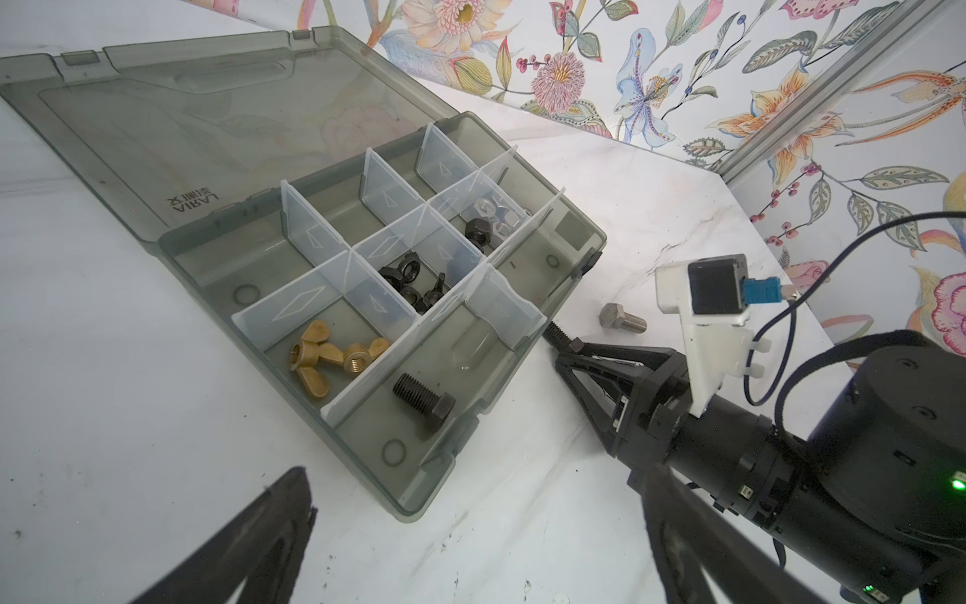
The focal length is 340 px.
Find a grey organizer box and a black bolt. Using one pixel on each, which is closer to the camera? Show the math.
Grey organizer box: pixel (189, 124), depth ~ 27.8 cm
Black bolt: pixel (434, 405), depth ~ 22.3 cm
Comparison: 22.3 < 27.8
Closer to the camera: black bolt
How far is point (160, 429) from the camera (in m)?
0.184
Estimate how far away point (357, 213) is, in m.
0.299
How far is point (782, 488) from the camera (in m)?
0.192
